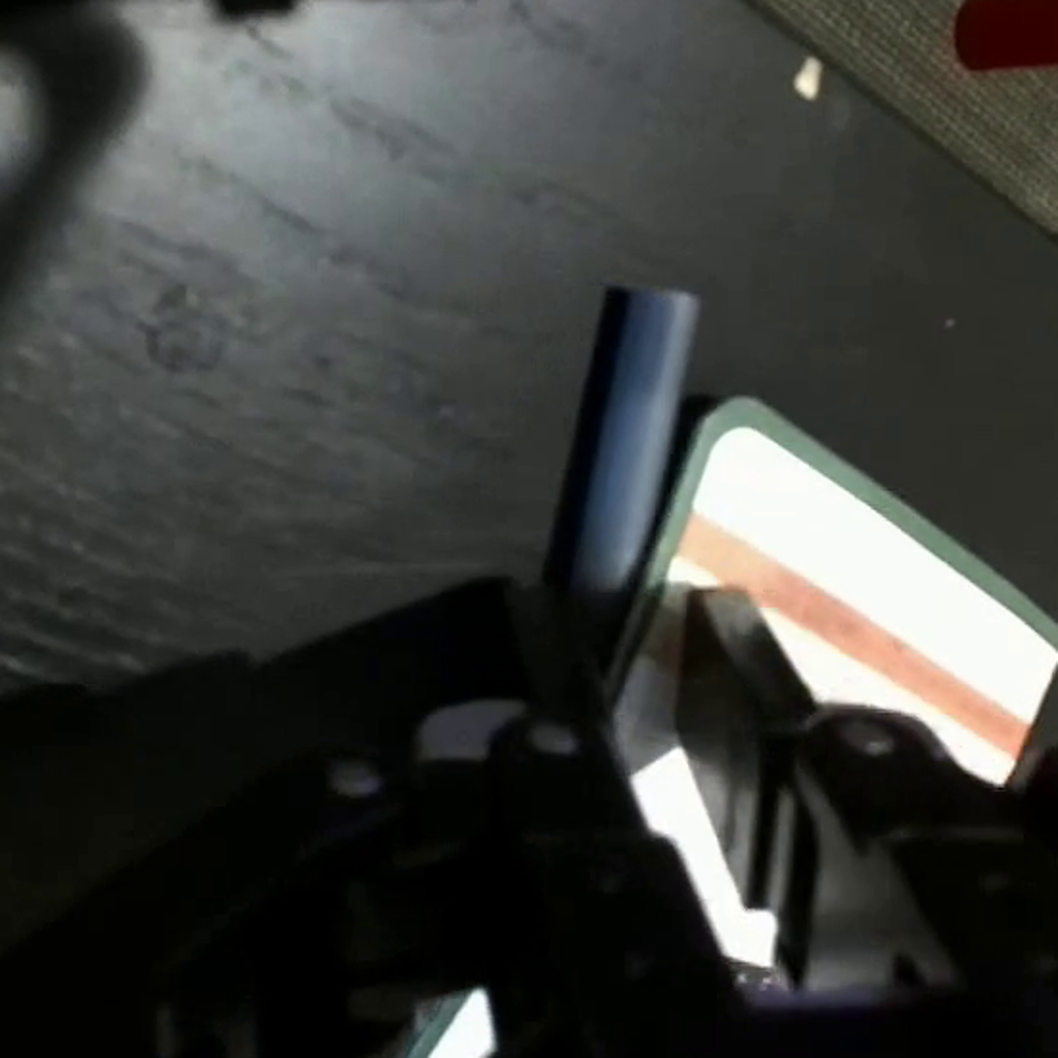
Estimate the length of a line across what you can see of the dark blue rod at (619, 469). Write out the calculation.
Physical span ≈ 1.2 cm
Endpoints: (569, 459), (666, 480)
Span in the image = √((666 − 569)² + (480 − 459)²) = 99 px
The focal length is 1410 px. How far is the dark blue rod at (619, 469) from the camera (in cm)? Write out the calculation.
Distance from the camera = focal length × physical span ÷ span in the image = 1410 × 1.2 ÷ 99 = 17.1 cm
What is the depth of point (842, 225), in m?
0.183
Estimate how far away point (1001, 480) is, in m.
0.214
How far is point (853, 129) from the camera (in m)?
0.179
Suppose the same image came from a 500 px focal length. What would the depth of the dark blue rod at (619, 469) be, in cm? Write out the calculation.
Distance from the camera = focal length × physical span ÷ span in the image = 500 × 1.2 ÷ 99 = 6.1 cm
